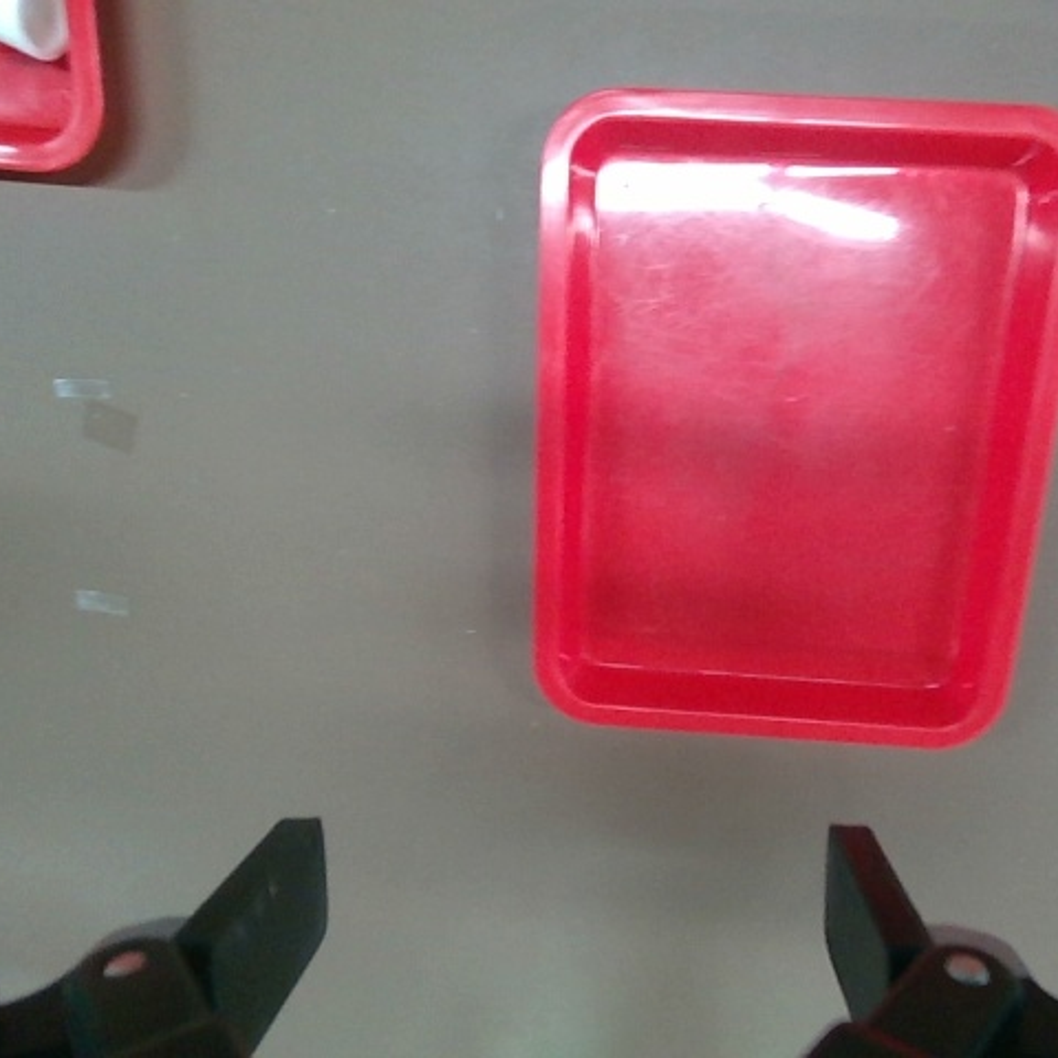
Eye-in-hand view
Operator: How broad is the glossy red tray seen at column 814, row 298? Tell me briefly.
Robot: Somewhere near 0.264 m.
Operator: Distance of the glossy red tray seen at column 814, row 298 from the lens? Answer in a sentence.
Robot: It's 0.447 m away.
